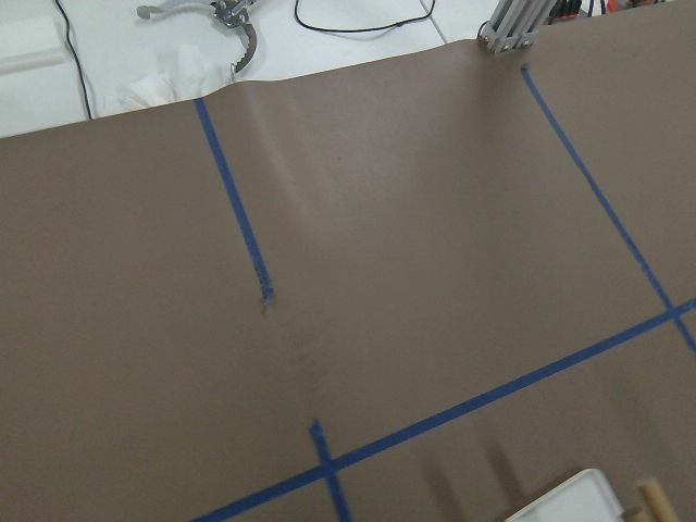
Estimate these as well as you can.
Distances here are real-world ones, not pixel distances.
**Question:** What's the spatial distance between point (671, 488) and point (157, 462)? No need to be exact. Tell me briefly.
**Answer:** Roughly 0.46 metres.

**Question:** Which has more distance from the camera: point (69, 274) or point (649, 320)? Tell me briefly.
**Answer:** Point (649, 320) is the more distant one.

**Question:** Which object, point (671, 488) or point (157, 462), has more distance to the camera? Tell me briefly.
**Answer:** Point (671, 488) is the farther one.

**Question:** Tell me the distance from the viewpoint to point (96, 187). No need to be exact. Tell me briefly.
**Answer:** It's roughly 0.48 metres from the lens.

